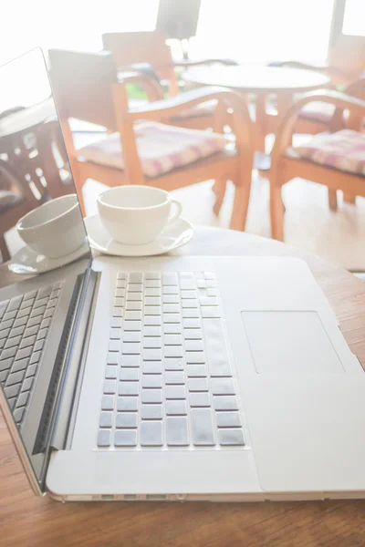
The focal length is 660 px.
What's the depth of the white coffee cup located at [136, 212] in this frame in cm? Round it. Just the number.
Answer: 82
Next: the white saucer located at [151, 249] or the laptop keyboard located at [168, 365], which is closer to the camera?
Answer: laptop keyboard
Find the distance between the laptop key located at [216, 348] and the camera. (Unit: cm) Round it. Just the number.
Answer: 69
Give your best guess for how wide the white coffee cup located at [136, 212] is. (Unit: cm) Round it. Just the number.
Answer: 11
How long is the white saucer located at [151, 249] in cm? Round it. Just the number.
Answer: 14
